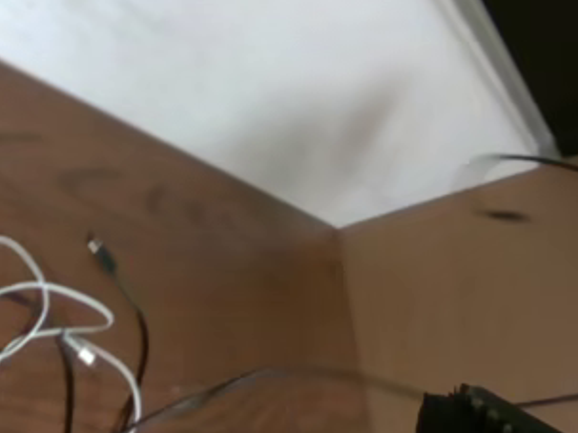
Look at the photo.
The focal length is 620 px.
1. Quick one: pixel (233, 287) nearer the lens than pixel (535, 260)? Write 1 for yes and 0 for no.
1
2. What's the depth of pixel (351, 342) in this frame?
Approximately 1.133 meters
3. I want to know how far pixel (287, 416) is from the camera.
Approximately 0.863 meters
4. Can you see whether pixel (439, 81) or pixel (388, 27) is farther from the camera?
Pixel (439, 81)
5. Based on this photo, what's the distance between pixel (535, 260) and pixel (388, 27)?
Approximately 0.560 meters
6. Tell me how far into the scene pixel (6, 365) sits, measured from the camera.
Approximately 0.480 meters
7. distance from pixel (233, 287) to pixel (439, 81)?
Approximately 0.360 meters
